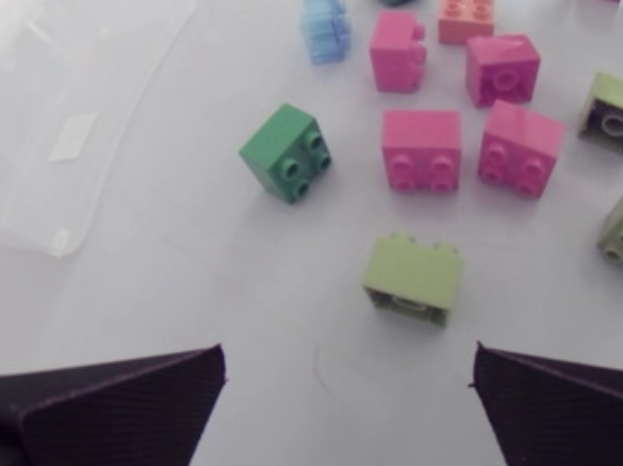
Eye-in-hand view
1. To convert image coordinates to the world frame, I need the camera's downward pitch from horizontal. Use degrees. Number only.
62
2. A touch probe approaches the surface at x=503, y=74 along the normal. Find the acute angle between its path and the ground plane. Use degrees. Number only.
3
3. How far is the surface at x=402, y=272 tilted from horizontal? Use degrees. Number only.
2
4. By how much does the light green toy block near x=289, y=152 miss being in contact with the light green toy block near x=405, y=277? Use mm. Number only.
50
